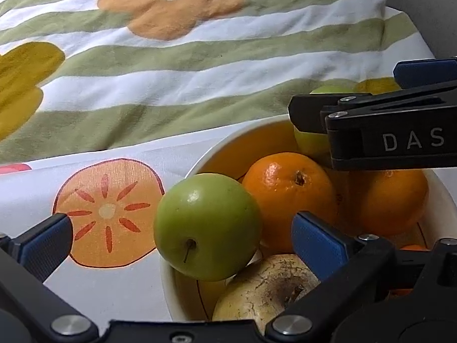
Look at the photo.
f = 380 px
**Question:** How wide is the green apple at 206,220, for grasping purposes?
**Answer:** 52 millimetres

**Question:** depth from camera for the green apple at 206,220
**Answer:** 167 millimetres

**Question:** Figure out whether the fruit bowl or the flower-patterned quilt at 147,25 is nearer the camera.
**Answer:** the fruit bowl

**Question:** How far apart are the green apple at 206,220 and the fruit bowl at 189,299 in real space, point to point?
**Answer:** 52 millimetres

